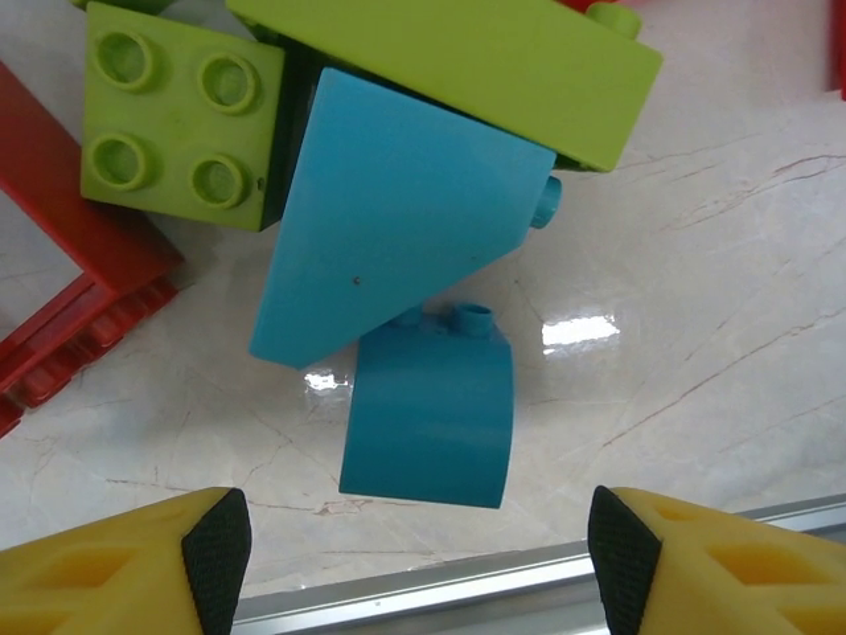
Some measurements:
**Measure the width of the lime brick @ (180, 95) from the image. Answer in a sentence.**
To fit around the lime brick @ (180, 95), the fingers should spread 31mm.

